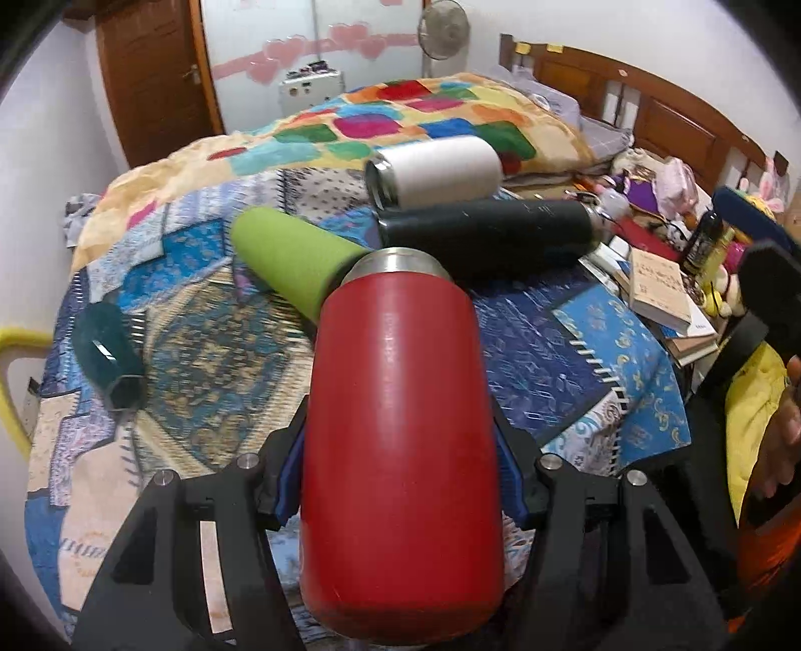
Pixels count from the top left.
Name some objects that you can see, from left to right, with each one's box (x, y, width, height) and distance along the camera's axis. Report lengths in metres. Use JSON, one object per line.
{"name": "colorful blanket", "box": [25, 169, 664, 482], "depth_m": 0.217}
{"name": "colorful blanket", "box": [73, 73, 522, 199], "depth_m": 0.632}

